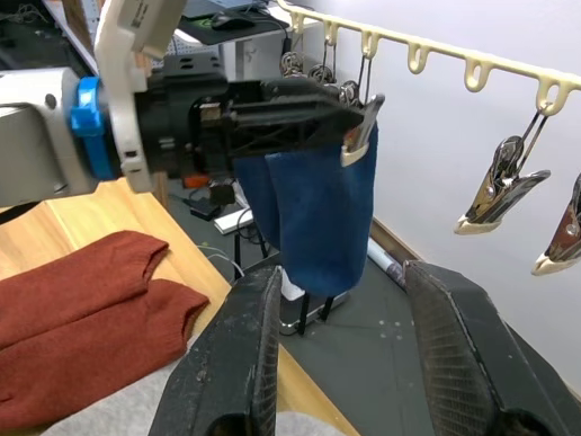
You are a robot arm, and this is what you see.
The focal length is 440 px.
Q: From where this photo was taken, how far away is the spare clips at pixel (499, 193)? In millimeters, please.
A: 214 millimeters, roughly.
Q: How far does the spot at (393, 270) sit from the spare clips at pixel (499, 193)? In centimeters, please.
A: ~110.0 centimeters
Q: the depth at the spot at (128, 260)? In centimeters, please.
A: Around 44.3 centimeters.
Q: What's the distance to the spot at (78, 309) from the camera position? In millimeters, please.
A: Roughly 396 millimeters from the viewpoint.
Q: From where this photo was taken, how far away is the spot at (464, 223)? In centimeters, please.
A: Looks like 22.9 centimeters.
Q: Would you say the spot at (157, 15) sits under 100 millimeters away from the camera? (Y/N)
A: N
